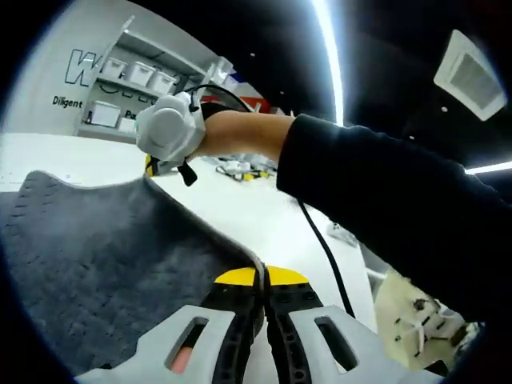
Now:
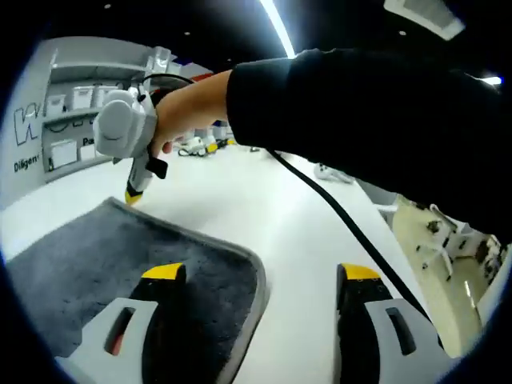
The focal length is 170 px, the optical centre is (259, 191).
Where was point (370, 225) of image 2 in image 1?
[355, 280]
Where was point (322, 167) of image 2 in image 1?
[335, 226]
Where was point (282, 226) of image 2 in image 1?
[292, 261]
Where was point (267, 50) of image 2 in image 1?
[319, 93]
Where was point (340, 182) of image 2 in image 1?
[345, 242]
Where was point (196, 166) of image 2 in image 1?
[227, 187]
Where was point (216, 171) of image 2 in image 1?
[247, 200]
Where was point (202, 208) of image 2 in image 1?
[237, 228]
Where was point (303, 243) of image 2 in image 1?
hidden
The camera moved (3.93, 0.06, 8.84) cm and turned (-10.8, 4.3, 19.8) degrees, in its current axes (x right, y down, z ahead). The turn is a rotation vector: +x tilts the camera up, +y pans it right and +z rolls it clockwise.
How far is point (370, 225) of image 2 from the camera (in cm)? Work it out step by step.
Same point in image 1: (355, 280)
Lens distortion: too large to triangulate
Depth: about 23.9 cm
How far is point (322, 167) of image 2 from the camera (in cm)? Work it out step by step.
Same point in image 1: (335, 226)
Lens distortion: too large to triangulate
Depth: about 48.7 cm
